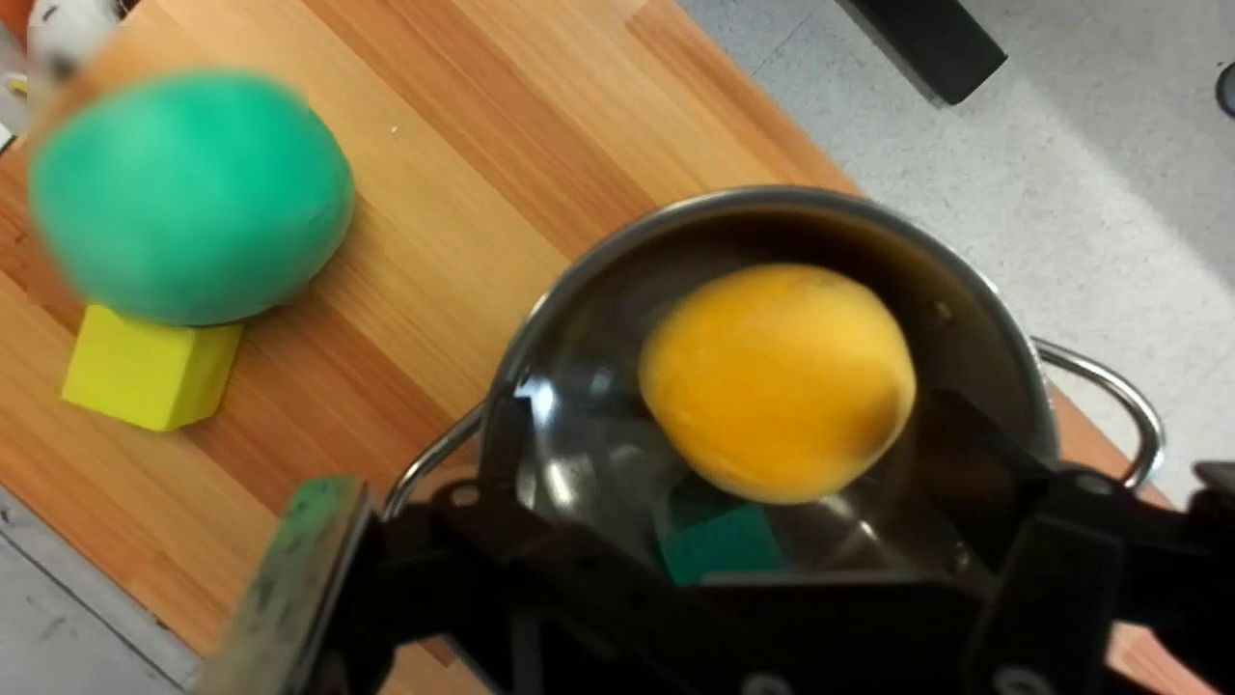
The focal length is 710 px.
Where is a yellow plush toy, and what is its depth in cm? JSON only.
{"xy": [778, 380], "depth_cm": 16.4}
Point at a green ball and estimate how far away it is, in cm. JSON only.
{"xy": [194, 199], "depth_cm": 15.7}
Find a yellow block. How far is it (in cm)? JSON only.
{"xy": [144, 373], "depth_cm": 18.8}
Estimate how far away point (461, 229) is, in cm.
21.7
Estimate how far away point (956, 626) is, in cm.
9.2
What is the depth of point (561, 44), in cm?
21.2
